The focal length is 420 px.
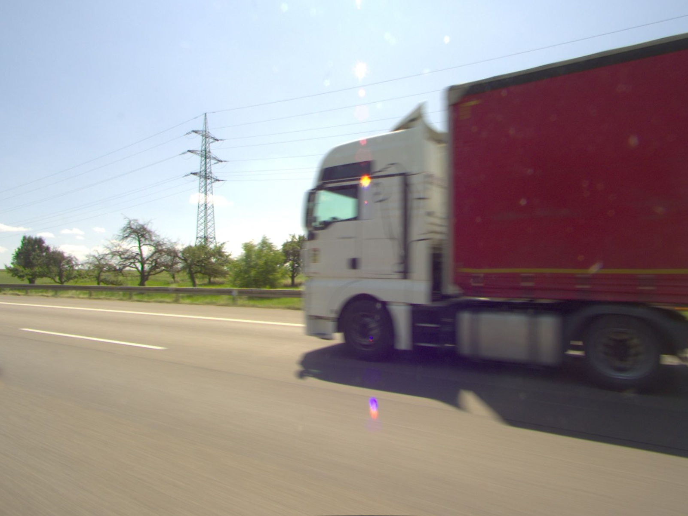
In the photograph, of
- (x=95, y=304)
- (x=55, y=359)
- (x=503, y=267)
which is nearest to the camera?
(x=503, y=267)

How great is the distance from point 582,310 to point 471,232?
2.16 m

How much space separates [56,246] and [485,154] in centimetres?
7067

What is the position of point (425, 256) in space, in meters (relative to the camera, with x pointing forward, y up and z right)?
(6.36, 0.02, 1.25)

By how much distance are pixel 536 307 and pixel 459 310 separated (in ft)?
3.40

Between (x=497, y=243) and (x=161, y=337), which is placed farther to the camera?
(x=161, y=337)

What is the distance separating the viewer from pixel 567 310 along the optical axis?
5.73 metres

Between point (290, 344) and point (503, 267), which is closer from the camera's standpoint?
point (503, 267)

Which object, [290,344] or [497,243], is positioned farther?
[290,344]

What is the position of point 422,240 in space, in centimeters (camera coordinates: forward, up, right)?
(641, 25, 122)

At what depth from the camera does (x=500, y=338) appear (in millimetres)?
5653

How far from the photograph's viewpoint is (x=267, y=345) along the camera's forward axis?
8.37 metres

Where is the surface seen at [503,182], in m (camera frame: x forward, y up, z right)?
(5.68, 0.99, 2.18)

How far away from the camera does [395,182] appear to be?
6.57 meters

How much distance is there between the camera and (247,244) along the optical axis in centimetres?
4050

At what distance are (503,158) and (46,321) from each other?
13.3 meters

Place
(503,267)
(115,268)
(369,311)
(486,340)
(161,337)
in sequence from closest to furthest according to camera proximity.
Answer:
(503,267), (486,340), (369,311), (161,337), (115,268)

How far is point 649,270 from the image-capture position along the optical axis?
4.70 meters

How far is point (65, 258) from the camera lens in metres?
61.9

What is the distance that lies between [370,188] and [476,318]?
3132mm

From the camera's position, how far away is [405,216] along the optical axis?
6580 mm

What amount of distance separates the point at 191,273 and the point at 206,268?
2217 millimetres

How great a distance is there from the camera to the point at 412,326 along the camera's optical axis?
646 cm
